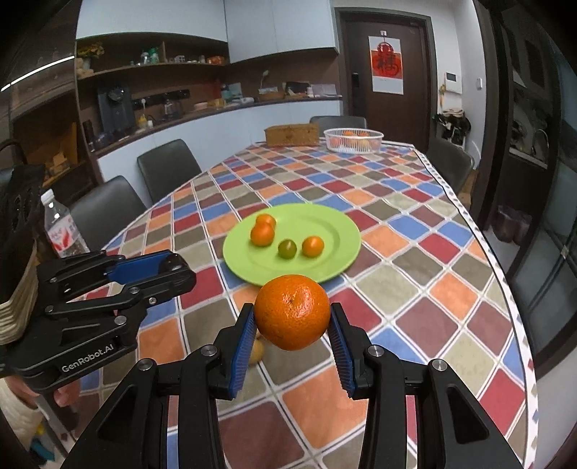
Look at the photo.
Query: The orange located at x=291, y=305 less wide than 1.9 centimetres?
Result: No
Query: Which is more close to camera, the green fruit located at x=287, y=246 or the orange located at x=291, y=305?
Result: The orange
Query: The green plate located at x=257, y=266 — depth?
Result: 31.6 centimetres
